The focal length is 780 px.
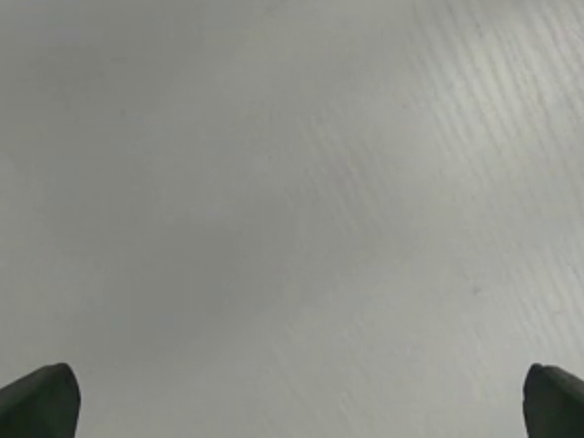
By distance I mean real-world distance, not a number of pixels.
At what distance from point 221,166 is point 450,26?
0.106 m

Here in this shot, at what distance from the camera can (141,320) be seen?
0.337m

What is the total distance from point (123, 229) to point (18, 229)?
4.5 cm

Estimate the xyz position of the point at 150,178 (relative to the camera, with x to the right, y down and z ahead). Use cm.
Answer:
(-5.8, -1.6, 32.5)

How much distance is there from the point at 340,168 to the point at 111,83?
0.322 feet

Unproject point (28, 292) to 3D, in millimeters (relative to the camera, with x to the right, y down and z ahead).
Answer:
(-115, 32, 337)

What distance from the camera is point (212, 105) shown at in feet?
1.042

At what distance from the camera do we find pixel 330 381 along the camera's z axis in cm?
33.9

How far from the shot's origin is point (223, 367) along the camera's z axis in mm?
340

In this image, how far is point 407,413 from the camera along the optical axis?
13.41 inches

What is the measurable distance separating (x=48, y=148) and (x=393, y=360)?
0.171 metres

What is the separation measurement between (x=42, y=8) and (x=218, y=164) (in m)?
0.091

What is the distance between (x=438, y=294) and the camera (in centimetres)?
32.9

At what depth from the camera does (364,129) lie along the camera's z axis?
0.317 m

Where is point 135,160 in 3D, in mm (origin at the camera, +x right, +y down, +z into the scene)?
(-65, -23, 324)

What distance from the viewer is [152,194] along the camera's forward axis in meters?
0.326

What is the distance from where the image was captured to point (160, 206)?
32.7 cm

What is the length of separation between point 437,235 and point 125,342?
143 mm
